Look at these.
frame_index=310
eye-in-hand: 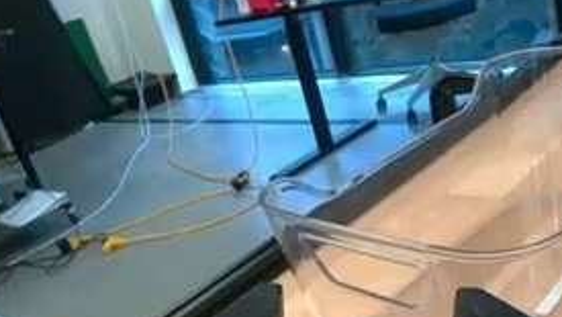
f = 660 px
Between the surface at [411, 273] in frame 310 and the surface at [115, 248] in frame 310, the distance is 2.87 m.
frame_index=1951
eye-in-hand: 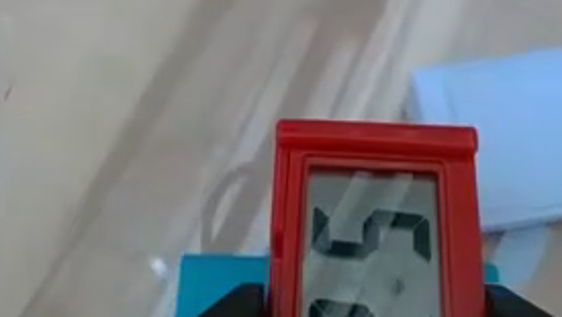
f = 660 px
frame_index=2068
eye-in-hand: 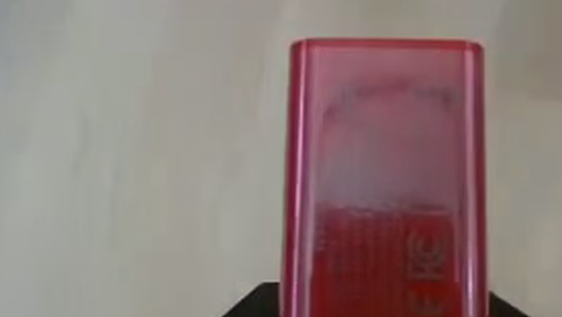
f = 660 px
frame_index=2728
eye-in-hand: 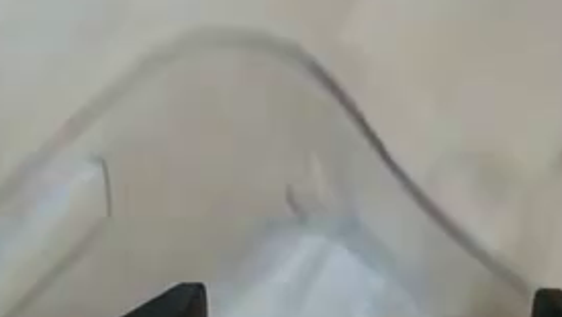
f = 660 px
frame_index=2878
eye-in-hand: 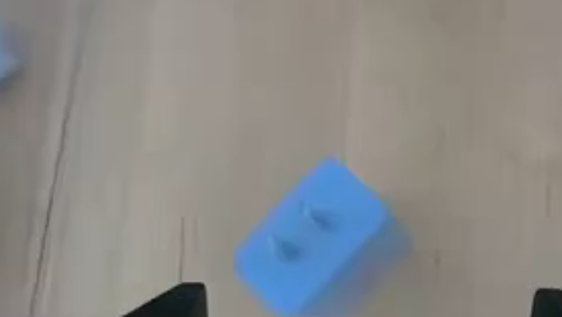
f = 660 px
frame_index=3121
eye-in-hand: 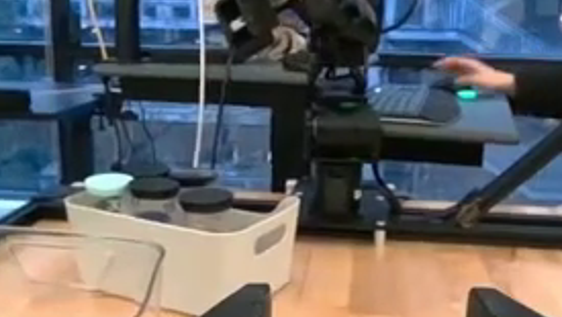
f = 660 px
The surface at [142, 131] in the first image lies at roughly 4.88 m from the camera.
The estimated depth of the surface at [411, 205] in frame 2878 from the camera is 0.25 m.
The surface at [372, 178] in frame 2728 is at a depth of 0.24 m.
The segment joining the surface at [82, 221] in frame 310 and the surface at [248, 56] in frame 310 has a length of 1.96 m.
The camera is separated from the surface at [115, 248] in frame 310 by 3.00 m.
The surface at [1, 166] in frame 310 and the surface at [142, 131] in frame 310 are 1.20 m apart.
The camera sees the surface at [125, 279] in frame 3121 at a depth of 0.60 m.
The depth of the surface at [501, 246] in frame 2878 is 0.23 m.
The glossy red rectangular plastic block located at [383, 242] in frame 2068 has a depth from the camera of 0.08 m.
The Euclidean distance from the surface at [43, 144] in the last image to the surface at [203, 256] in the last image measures 3.11 m.
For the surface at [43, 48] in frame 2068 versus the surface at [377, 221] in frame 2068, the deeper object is the surface at [43, 48] in frame 2068.
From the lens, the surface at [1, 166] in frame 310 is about 3.87 m away.
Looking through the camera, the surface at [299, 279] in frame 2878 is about 0.21 m away.
